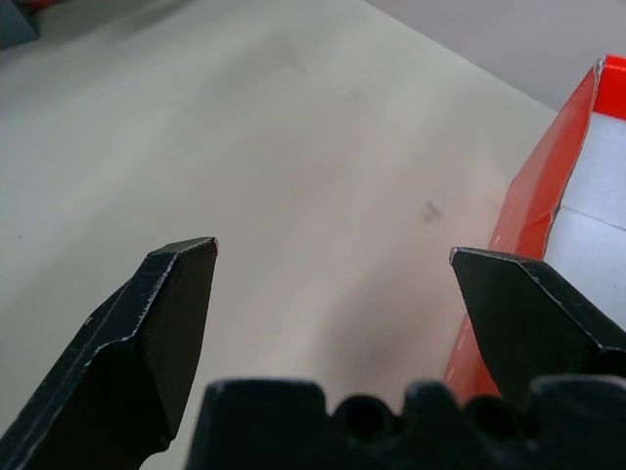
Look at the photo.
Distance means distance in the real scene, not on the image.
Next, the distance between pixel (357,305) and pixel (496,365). roughly 4.0 inches
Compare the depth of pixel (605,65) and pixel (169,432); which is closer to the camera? pixel (169,432)
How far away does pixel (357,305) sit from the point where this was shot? roughly 7.1 inches
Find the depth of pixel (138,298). roughly 2.5 inches
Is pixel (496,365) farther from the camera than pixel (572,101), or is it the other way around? pixel (572,101)
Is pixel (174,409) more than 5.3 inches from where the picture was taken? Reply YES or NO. NO
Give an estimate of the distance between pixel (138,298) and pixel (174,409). roughly 0.9 inches
